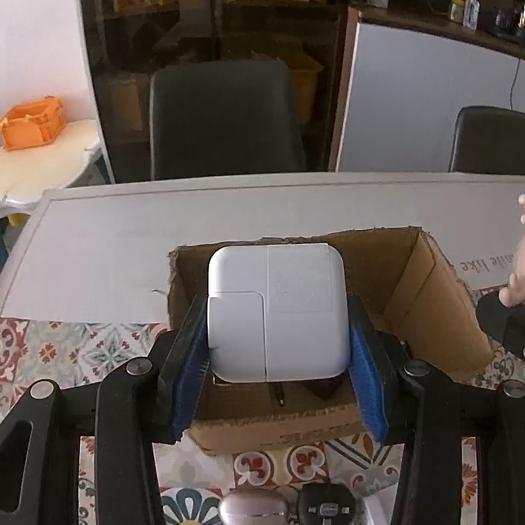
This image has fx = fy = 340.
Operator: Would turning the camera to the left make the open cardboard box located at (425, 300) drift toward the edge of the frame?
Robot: yes
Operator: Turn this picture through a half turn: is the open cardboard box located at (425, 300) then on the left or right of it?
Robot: left
